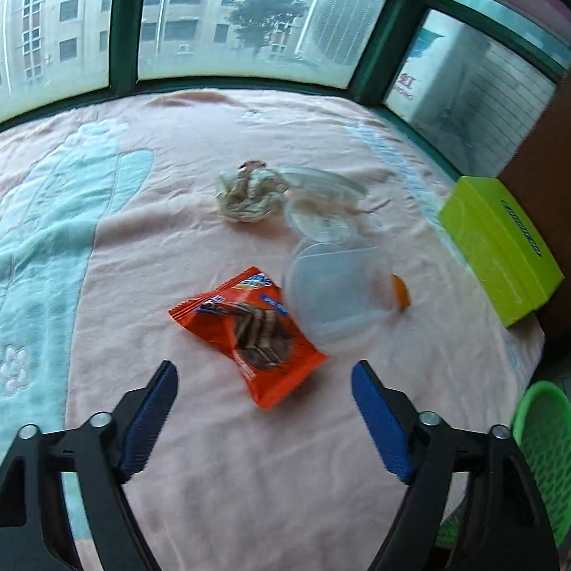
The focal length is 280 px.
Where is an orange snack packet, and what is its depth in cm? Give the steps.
Position in the image: (242, 318)
Edge pixels: (214, 290), (300, 383)
Apparent size = √((300 − 214)² + (383 − 290)²) = 127 px
Real size ≈ 8.5 cm
Distance = focal length × real size / apparent size = 280 × 8.5 / 127 = 18.7 cm
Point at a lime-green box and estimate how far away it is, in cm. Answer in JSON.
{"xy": [499, 259], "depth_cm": 26.7}
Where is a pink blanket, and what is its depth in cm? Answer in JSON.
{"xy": [242, 486], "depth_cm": 14.5}
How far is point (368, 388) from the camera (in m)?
0.097
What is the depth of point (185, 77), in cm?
42.9
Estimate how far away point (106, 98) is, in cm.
36.1
